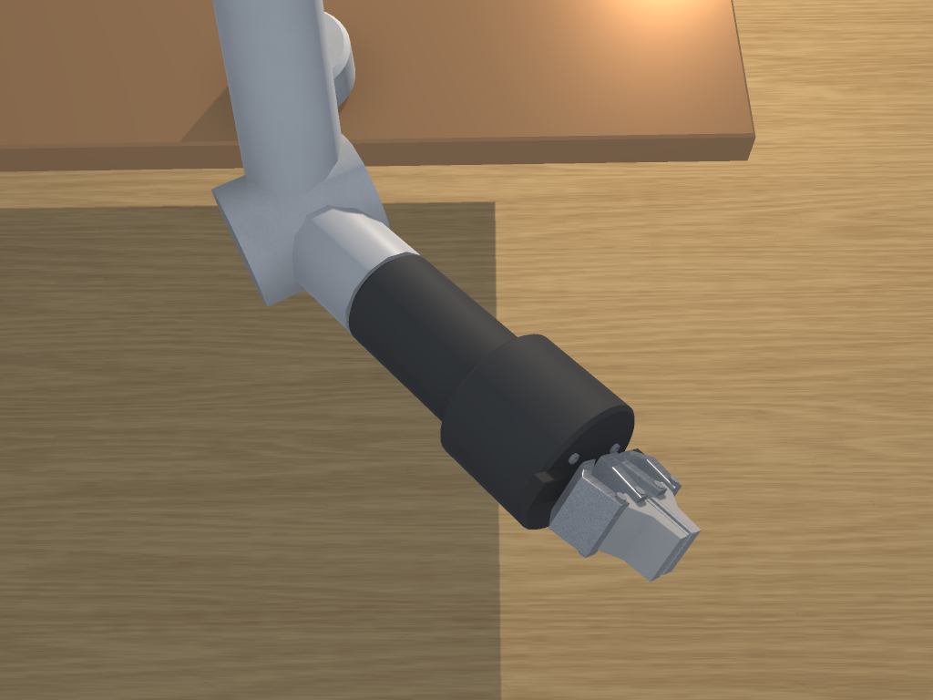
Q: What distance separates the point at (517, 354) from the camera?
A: Roughly 41.0 cm
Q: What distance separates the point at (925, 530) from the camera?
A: Roughly 125.2 cm
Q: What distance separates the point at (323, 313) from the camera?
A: Roughly 142.4 cm
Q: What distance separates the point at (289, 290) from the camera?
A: Roughly 49.5 cm
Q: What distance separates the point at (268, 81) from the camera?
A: Roughly 45.4 cm
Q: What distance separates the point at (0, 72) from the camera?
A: Roughly 73.5 cm
